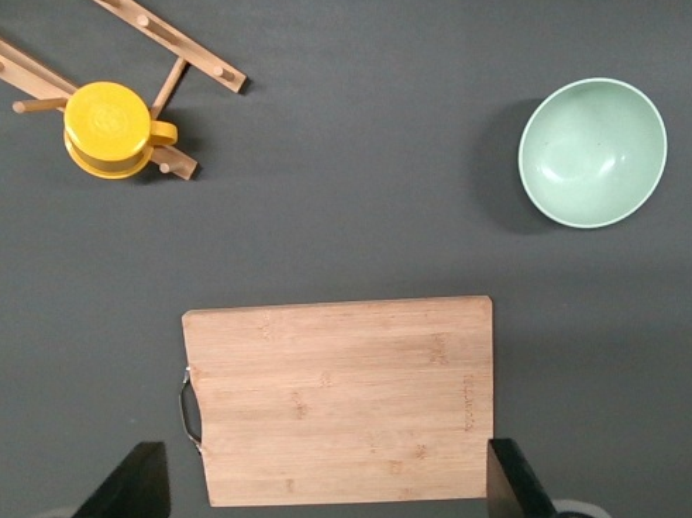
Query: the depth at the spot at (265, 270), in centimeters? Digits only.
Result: 58.8
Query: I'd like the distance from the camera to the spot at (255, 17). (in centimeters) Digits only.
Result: 53.5
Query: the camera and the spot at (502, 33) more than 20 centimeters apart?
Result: Yes.
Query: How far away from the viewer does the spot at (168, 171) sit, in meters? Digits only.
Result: 0.519
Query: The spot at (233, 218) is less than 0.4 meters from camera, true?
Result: No.
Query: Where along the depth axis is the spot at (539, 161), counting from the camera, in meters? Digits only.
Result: 0.535
